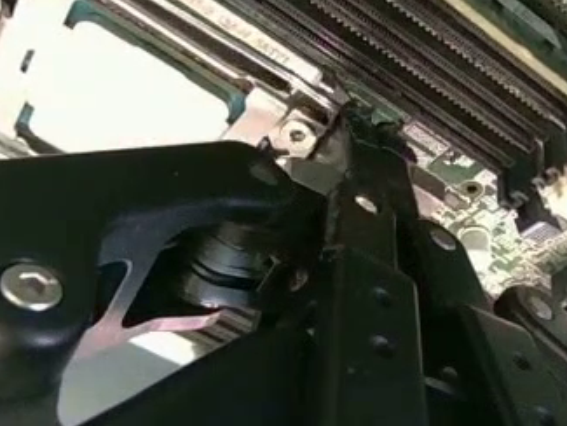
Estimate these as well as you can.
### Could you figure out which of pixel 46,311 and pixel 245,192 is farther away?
pixel 245,192

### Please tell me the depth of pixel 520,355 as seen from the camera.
91 millimetres

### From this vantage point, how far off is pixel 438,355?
100 millimetres

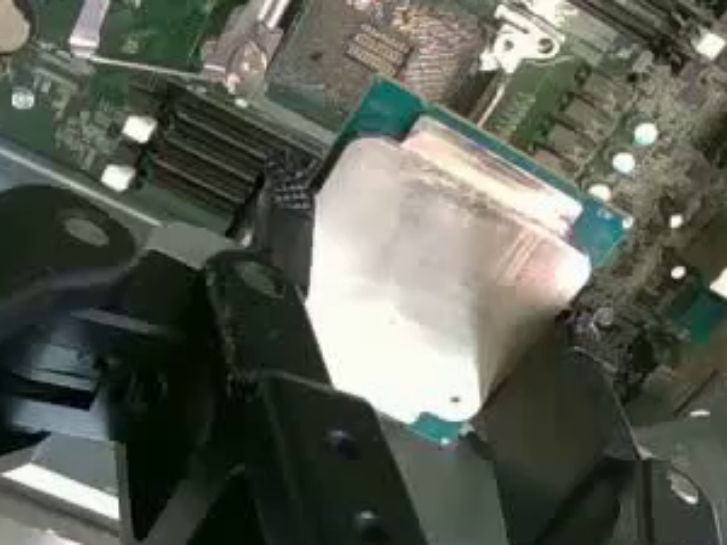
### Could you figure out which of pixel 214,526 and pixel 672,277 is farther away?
pixel 672,277

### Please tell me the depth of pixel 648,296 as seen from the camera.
371 millimetres

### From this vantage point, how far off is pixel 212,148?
340 millimetres

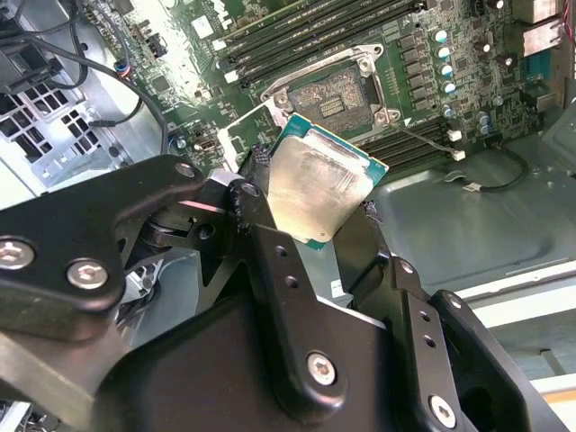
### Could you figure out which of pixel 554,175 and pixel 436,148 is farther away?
pixel 436,148

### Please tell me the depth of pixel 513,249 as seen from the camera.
233 millimetres

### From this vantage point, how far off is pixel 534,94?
274 millimetres

